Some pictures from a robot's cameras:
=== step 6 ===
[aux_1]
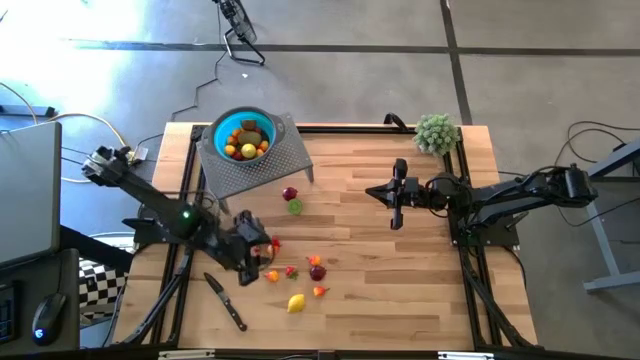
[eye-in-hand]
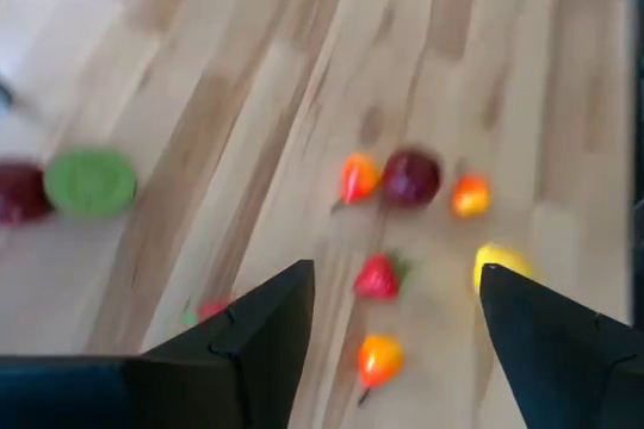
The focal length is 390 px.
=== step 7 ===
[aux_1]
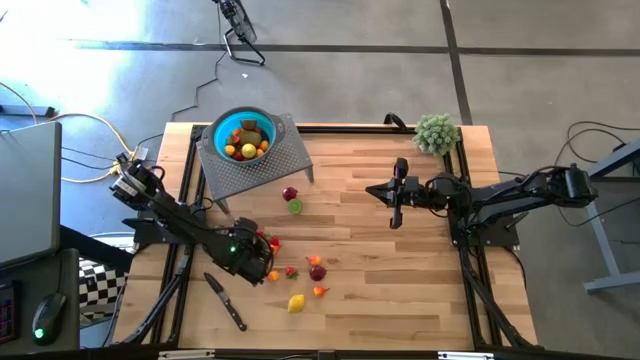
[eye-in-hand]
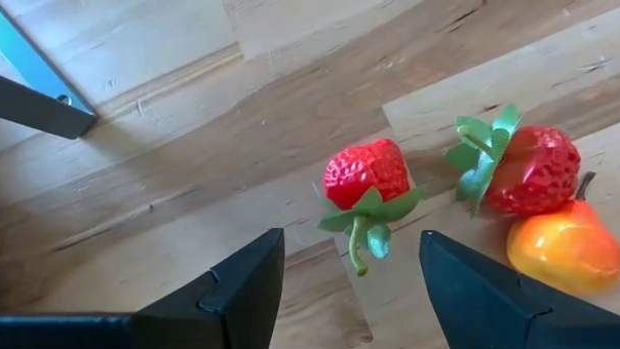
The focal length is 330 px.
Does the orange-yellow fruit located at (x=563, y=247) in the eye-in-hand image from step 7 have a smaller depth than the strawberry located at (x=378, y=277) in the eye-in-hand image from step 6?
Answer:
yes
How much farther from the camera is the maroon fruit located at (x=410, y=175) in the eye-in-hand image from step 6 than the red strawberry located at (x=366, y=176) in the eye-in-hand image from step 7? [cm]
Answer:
17.4 centimeters
